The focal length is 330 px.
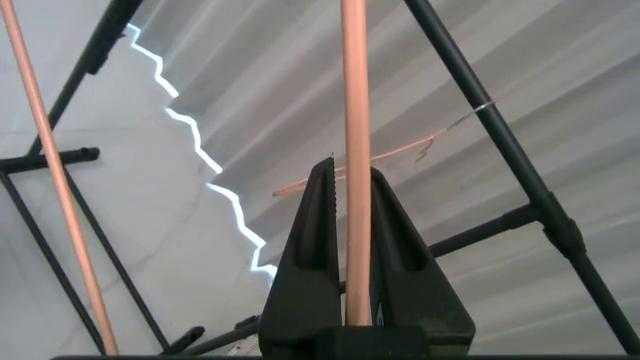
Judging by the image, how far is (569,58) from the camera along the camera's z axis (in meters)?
0.81

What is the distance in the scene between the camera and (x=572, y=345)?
2.987ft

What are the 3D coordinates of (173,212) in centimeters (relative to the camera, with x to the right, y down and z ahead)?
(-55.7, 12.0, 124.4)

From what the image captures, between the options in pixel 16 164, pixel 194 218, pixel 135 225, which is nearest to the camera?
pixel 16 164

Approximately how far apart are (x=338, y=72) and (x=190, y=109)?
0.76 meters

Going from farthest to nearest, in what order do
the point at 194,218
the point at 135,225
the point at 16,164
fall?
the point at 194,218 → the point at 135,225 → the point at 16,164

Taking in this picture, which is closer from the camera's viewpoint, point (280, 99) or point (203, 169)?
point (280, 99)

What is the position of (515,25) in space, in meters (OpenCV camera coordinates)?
(0.524, -0.414, 0.853)

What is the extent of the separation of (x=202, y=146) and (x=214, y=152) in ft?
0.21

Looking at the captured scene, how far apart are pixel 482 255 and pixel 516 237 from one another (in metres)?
0.11

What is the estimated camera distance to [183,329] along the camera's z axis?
1.06m

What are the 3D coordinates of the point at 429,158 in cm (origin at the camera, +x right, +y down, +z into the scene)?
(34.9, -7.2, 102.0)

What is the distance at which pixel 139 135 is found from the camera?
1.30 metres

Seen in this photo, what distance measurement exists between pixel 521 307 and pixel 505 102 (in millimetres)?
609

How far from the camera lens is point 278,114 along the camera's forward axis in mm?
1279

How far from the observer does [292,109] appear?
1236 mm

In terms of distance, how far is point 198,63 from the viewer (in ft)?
4.61

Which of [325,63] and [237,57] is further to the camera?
[237,57]

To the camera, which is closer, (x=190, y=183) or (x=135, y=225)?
(x=135, y=225)

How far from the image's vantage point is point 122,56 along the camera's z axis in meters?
1.41

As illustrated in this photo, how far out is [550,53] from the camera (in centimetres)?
82.9

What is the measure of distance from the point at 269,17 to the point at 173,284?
1.02m

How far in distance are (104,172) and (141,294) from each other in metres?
0.44
